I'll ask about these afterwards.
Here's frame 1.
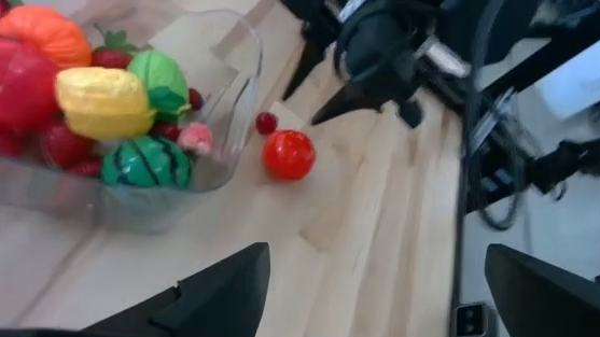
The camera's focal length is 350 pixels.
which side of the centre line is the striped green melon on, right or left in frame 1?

Left

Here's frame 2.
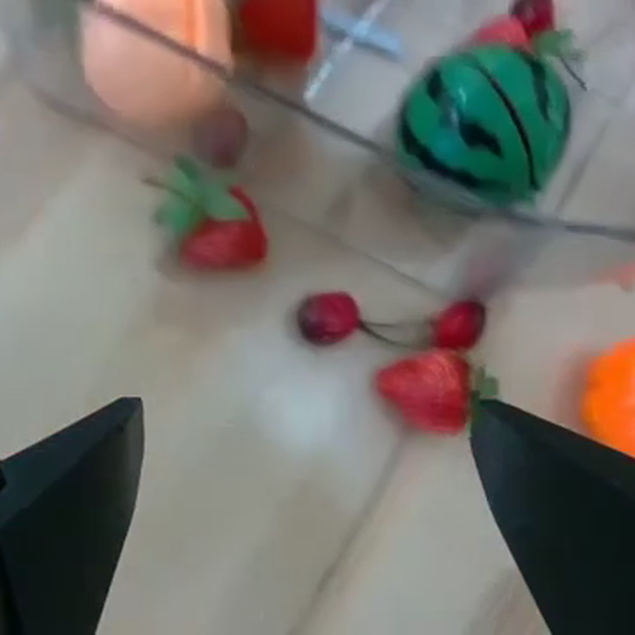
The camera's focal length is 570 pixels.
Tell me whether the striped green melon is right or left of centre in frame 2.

Right

